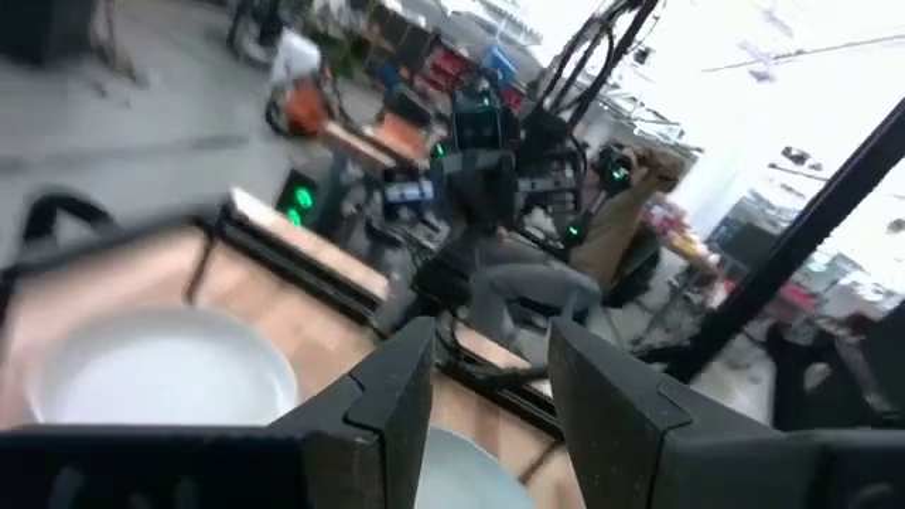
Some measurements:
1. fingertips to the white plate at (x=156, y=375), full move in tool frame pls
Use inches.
left 10.1 in / down 6.4 in / forward 8.6 in
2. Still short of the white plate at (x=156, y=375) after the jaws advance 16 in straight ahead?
no
